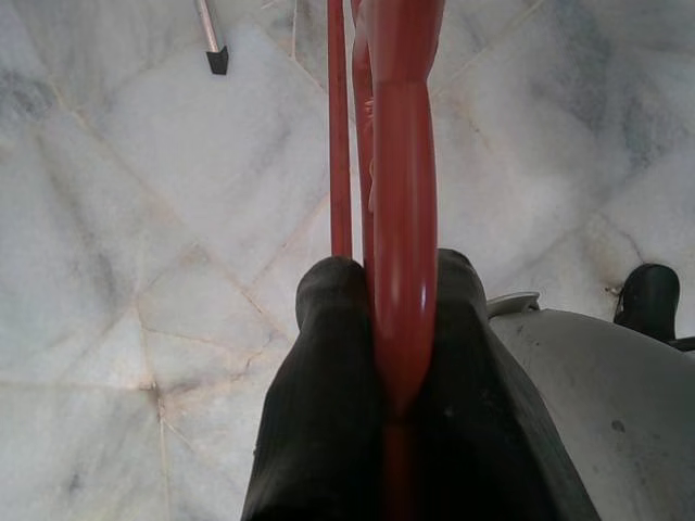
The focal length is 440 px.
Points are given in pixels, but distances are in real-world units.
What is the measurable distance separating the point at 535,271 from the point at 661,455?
52.0cm

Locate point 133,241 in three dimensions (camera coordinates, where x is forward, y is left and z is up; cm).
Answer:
(66.2, 33.1, 3.1)

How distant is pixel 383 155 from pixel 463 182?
57.4 cm

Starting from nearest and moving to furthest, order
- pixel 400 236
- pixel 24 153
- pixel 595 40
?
pixel 400 236 < pixel 595 40 < pixel 24 153

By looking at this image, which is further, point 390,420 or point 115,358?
point 115,358

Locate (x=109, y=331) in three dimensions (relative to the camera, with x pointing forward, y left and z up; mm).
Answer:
(678, 377, -108)

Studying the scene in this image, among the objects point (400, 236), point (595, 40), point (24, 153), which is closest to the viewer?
point (400, 236)

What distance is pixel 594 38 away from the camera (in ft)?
1.906

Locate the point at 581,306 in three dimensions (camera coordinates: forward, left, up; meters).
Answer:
(0.613, -0.322, -0.062)

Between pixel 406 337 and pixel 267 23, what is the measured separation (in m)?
0.661

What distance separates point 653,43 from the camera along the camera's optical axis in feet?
1.892

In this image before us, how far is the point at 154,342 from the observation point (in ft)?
2.205

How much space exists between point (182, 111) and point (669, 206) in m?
0.691

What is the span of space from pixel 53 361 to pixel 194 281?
274 millimetres

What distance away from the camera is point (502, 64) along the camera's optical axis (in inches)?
23.31

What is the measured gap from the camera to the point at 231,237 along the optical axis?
647mm

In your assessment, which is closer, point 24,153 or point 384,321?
point 384,321

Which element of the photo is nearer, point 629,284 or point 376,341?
point 376,341

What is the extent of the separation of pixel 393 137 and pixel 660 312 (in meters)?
0.649

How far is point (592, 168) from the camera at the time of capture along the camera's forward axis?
0.595 metres

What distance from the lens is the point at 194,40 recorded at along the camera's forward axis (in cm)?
62.6

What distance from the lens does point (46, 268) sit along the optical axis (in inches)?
26.77

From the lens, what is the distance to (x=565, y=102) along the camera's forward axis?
59.1cm
